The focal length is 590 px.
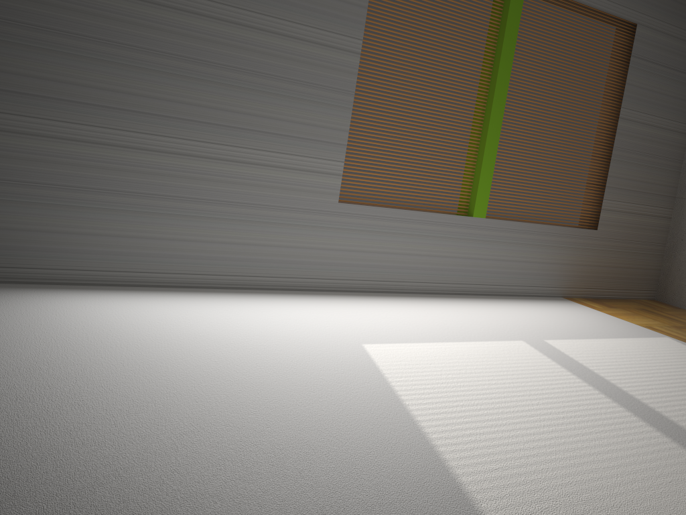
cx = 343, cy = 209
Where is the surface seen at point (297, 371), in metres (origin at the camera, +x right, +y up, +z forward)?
(-0.21, -0.75, 2.75)

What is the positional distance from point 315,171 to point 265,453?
8.06 ft

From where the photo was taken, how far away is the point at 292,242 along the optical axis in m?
4.19

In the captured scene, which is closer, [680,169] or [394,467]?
[394,467]

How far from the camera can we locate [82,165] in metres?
3.48

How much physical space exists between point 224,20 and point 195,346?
2.05 metres

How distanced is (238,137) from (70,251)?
1.23m

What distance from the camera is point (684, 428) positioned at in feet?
9.05

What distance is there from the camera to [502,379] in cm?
306

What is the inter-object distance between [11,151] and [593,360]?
364 cm

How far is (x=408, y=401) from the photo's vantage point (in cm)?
259

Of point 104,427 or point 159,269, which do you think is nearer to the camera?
point 104,427

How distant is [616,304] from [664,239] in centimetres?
104

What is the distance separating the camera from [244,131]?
3901 mm

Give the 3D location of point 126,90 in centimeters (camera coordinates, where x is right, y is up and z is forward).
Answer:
(-129, 71, 353)

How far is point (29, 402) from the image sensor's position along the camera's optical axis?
6.83 feet

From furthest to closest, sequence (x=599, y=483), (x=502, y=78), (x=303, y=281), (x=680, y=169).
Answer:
(x=680, y=169) > (x=502, y=78) > (x=303, y=281) > (x=599, y=483)

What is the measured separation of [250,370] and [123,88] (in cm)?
190

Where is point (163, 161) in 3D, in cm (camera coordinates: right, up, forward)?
(-112, 30, 369)

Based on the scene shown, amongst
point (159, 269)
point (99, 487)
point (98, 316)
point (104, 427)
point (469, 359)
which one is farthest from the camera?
point (159, 269)

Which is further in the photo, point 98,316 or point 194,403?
point 98,316

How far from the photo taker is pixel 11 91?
3261 mm

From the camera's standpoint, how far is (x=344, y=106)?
13.8 ft
